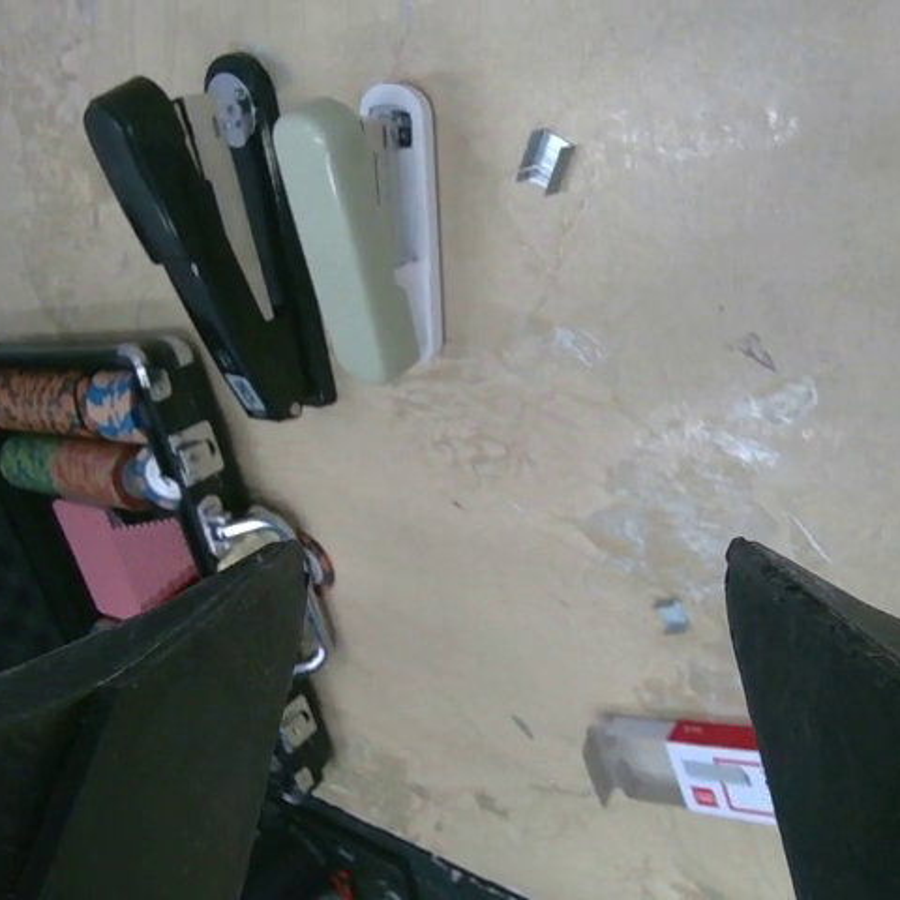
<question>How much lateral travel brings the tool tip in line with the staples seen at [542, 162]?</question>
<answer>Right: 1.1 cm</answer>
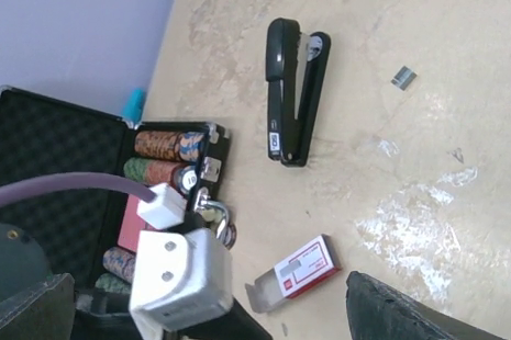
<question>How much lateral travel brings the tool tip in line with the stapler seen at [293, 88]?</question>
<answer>Right: 9.0 cm</answer>
